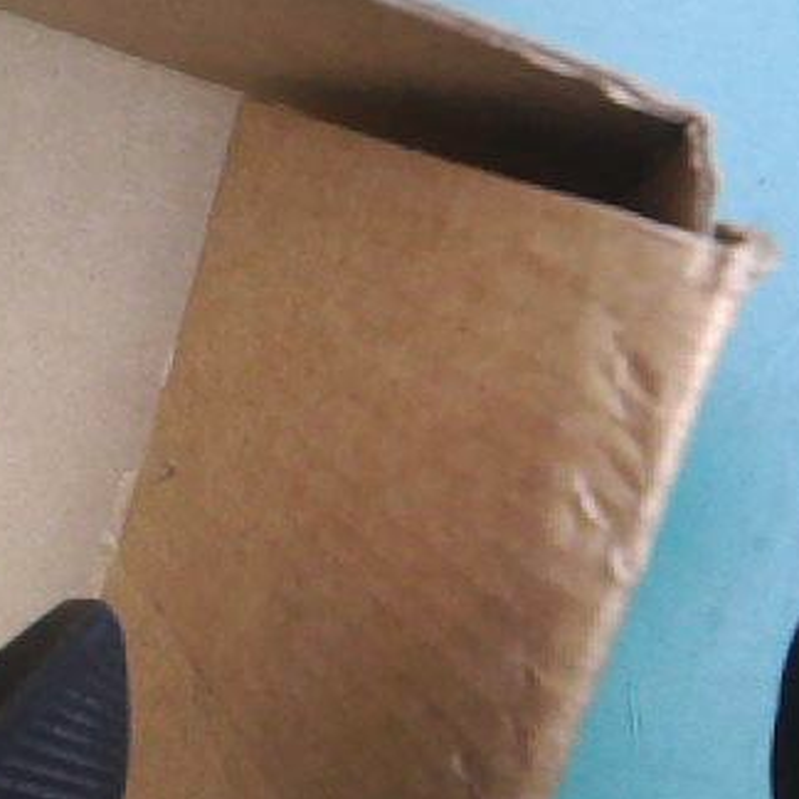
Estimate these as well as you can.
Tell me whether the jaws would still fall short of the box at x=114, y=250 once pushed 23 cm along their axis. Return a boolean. False
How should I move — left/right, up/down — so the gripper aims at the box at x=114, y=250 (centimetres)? 5.6 cm left and 2.0 cm up.
